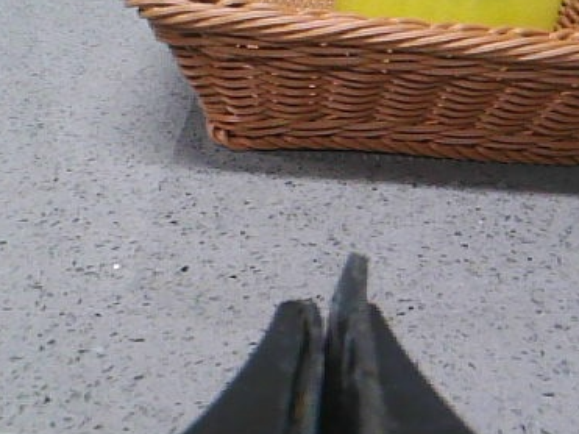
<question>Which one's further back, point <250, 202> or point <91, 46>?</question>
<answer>point <91, 46></answer>
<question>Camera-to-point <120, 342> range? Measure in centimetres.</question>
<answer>21.5 cm</answer>
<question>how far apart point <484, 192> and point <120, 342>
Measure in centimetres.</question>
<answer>15.5 cm</answer>
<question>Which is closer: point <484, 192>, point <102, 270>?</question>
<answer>point <102, 270></answer>
